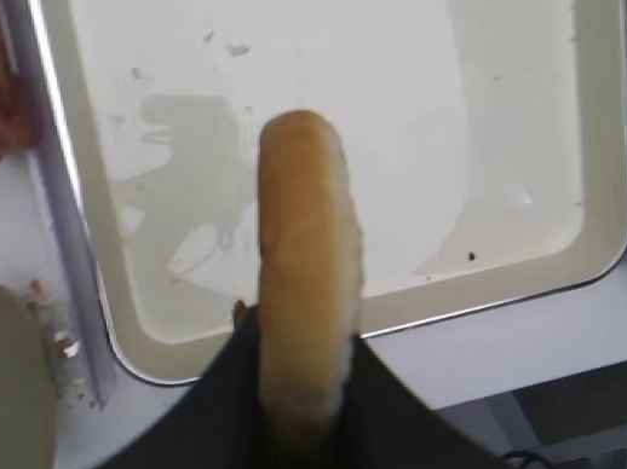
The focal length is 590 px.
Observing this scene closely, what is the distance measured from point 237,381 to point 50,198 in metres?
0.210

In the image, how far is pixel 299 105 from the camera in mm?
275

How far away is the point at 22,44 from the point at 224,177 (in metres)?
0.099

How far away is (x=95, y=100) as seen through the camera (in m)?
0.257

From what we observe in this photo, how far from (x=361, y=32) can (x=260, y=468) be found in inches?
8.96

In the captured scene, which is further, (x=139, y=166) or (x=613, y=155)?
(x=613, y=155)

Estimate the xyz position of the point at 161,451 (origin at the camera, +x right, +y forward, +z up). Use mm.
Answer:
(-17, 69, -25)

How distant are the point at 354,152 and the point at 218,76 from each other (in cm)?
7.3

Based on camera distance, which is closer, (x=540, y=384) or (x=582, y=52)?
(x=582, y=52)

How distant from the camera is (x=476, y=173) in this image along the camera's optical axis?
300 mm

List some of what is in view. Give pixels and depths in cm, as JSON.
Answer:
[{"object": "silvery tray", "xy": [531, 273], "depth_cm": 30.9}]

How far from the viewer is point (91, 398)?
26.6 centimetres

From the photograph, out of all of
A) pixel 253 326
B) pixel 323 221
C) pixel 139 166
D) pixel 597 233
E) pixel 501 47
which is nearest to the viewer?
pixel 323 221

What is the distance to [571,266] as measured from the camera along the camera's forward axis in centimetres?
30.9

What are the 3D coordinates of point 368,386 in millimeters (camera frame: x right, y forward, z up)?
(8, 86, -22)

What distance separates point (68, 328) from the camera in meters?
0.273

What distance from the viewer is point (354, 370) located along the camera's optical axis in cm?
9.1

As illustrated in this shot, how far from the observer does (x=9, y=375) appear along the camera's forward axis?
0.730 ft
